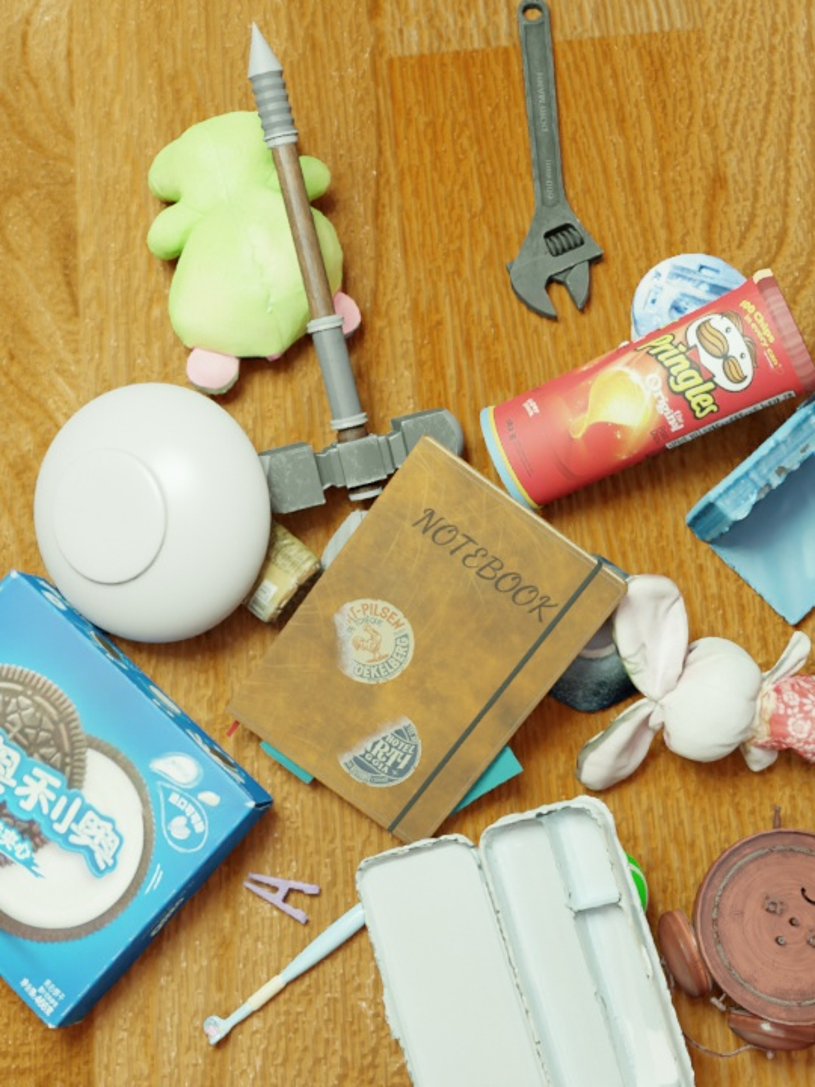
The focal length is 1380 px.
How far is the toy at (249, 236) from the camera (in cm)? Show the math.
Opposite edges: (206, 118), (280, 358)
Real size: about 18.2 cm
Size in the image = sqrt((280 - 206)^2 + (358 - 118)^2) = 251 px
Depth = focal length * real size / size in the image = 1380 * 18.2 / 251 = 100.1 cm
